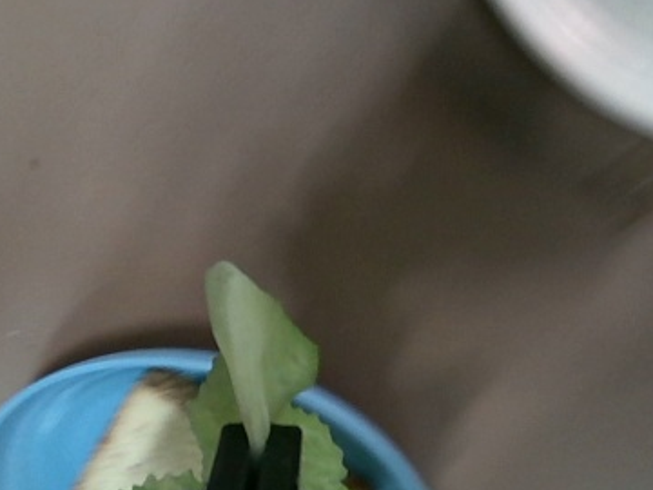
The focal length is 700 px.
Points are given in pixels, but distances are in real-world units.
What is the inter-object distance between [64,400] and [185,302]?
6.1 cm

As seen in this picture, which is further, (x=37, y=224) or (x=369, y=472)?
(x=369, y=472)

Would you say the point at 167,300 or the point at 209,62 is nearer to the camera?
the point at 209,62

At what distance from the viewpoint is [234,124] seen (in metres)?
0.230

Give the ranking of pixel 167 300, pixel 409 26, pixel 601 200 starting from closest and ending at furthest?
pixel 409 26 → pixel 601 200 → pixel 167 300

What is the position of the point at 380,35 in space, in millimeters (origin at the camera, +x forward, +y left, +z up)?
(209, -16, 63)

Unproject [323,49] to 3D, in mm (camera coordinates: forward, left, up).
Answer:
(214, 1, 60)

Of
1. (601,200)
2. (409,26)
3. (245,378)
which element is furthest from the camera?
(601,200)

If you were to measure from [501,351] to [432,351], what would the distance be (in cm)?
2.5

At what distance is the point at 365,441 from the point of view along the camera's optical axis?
0.264 m

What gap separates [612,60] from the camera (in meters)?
0.187

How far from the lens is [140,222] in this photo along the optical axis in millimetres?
253

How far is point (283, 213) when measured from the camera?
0.244 m

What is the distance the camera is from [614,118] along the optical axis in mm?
214

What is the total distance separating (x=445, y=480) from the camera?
29.6cm

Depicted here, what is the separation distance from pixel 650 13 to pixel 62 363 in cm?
24.9

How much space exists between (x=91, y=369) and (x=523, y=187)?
6.47 inches

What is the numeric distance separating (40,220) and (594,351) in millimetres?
208

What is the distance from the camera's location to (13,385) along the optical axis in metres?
0.300

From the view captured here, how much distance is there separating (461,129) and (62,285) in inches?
6.38

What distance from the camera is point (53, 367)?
292mm

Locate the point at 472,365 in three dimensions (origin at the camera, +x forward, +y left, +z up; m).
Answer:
(0.267, -0.055, -0.045)

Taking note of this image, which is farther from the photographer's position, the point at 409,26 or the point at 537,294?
the point at 537,294
